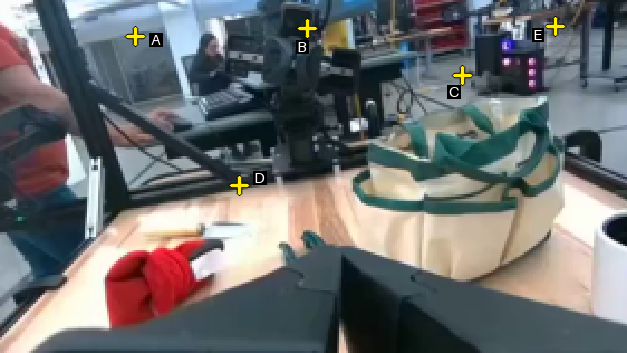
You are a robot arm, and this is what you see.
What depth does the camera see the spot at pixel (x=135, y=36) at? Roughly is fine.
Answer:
around 4.1m
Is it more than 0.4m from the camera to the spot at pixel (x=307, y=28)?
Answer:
yes
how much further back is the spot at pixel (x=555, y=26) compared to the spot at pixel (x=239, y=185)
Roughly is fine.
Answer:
around 4.1m
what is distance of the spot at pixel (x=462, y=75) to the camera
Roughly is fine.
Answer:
around 5.3m
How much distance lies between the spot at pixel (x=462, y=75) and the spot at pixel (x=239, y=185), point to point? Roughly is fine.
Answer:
around 5.1m
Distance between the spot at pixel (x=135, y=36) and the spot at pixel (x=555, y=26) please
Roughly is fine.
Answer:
around 4.7m
